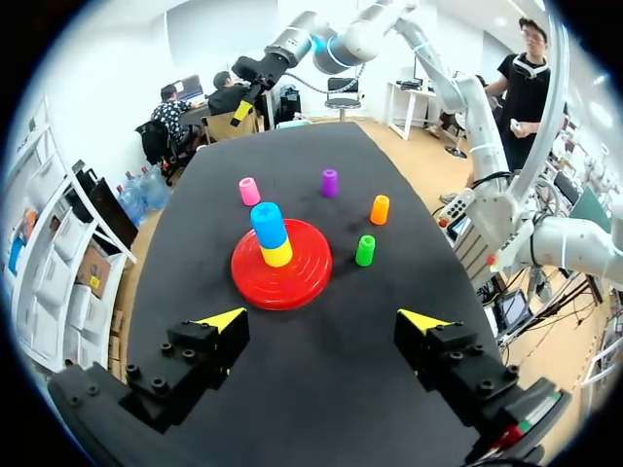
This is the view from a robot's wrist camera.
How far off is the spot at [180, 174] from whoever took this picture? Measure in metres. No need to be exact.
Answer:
1.9
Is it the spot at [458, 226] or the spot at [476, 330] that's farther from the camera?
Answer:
spot at [458, 226]
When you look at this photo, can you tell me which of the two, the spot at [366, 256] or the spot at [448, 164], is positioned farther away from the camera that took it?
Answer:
spot at [448, 164]
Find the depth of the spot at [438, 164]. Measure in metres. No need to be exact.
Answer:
1.8
